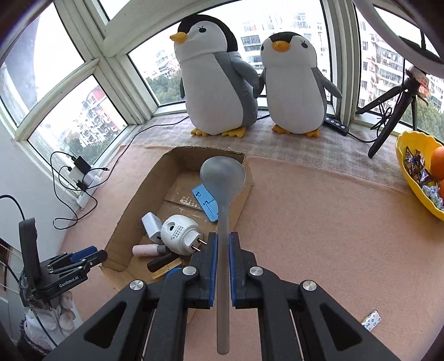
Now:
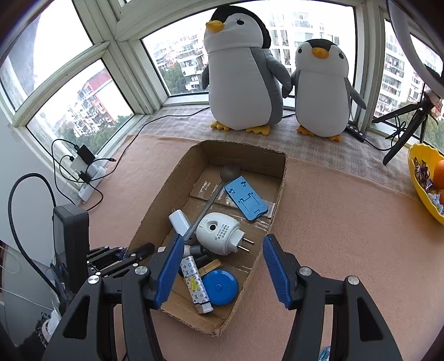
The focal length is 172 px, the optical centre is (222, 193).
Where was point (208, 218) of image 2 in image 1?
[170, 219]
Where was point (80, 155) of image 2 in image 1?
[76, 165]
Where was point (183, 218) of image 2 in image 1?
[154, 220]
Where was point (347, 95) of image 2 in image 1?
[318, 85]
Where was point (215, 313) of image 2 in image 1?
hidden
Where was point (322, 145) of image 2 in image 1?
[298, 142]
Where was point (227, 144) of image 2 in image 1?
[194, 149]
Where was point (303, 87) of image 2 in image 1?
[271, 84]
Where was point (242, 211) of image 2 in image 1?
[205, 213]
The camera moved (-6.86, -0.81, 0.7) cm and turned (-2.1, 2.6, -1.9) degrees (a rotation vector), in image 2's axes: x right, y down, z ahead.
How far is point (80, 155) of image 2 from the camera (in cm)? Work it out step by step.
Match in image 1: (76, 165)
Lens distortion: too large to triangulate
Depth by eye ~ 38.5 cm
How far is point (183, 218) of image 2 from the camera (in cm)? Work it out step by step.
Match in image 1: (154, 220)
Lens distortion: too large to triangulate
Depth by eye ~ 25.0 cm
